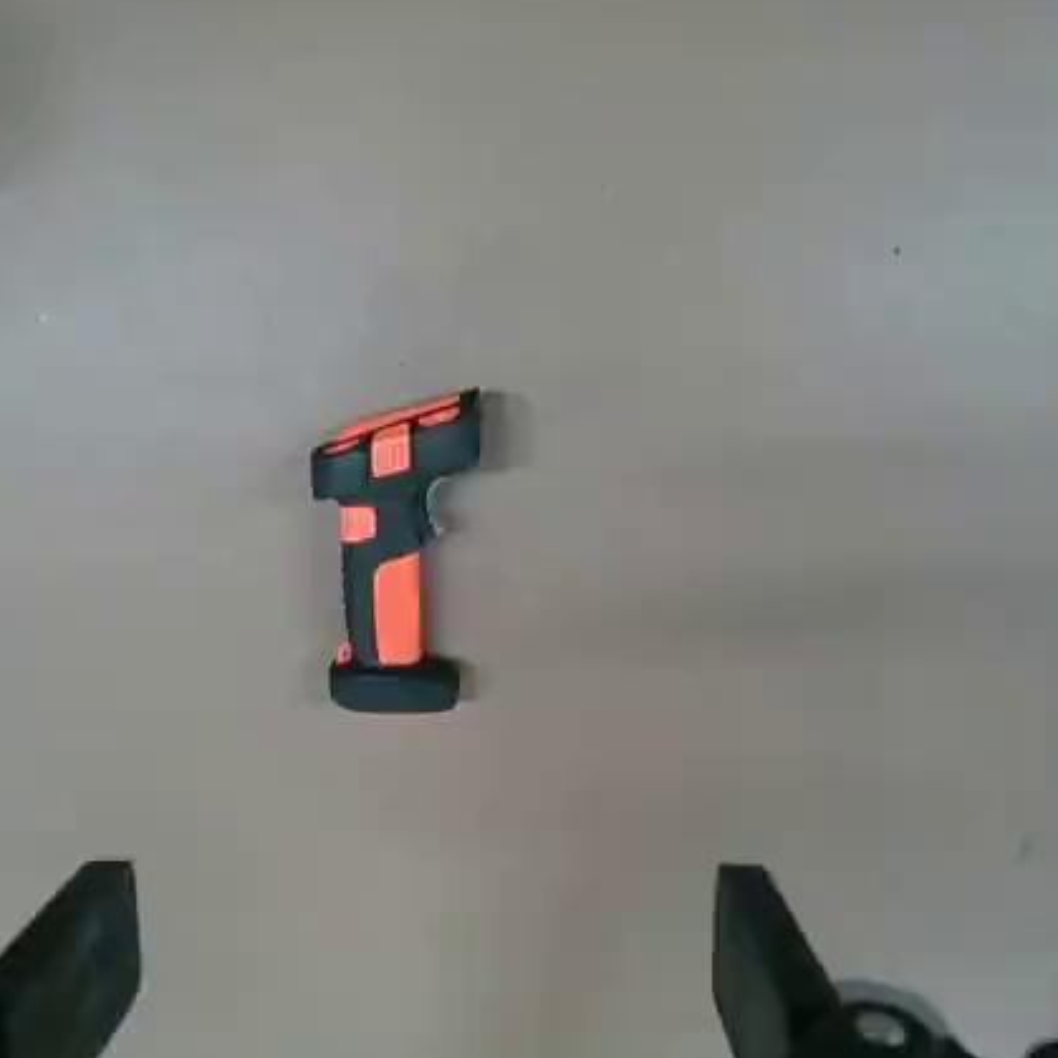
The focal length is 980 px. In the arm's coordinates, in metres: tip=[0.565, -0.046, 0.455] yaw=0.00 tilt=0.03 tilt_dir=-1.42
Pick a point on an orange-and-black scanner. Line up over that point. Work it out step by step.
Orange-and-black scanner: at (382, 465)
Going straight down, the gripper lands at: (479, 527)
Gap right in the picture ≈ -0.053 m
Gap up in the picture ≈ 0.042 m
Picture right, in the arm's axes = (cos(yaw), sin(yaw)) = (cos(0.00), sin(0.00)) = (1.000, 0.000)
Picture up, in the arm's axes = (-sin(yaw), cos(yaw)) = (0.000, 1.000)
Move = gap right · picture right + gap up · picture up = -0.053 · (1.000, 0.000) + 0.042 · (0.000, 1.000) = (-0.053, 0.042) m
New position = tip + move = (0.565, -0.046) + (-0.053, 0.042) = (0.512, -0.004) m
Length of the move = √((-0.053)² + 0.042²) = 0.068 m
Already lined up (within 0.02 m)? 0.068 ≥ 0.02, so no
